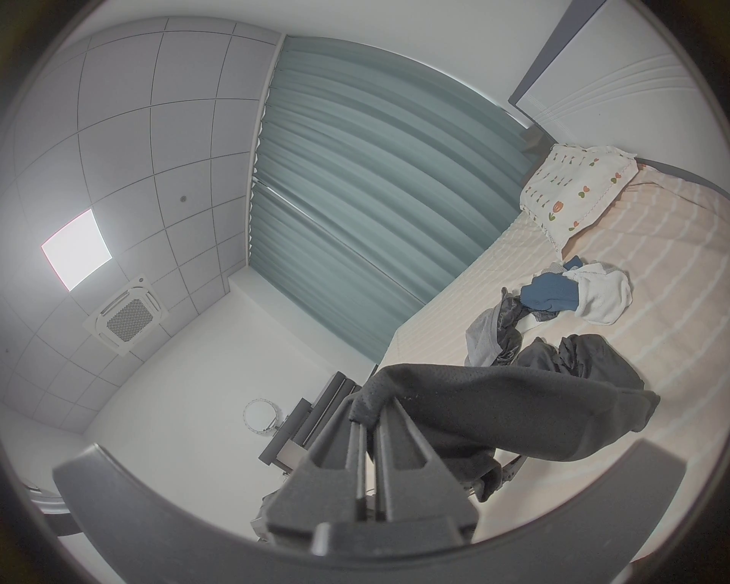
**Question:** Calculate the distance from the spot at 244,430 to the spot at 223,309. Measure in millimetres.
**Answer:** 1997 millimetres

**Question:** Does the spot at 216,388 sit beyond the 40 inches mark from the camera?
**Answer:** Yes

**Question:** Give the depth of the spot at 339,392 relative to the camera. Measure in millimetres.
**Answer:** 2705 millimetres

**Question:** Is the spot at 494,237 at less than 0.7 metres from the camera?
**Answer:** No

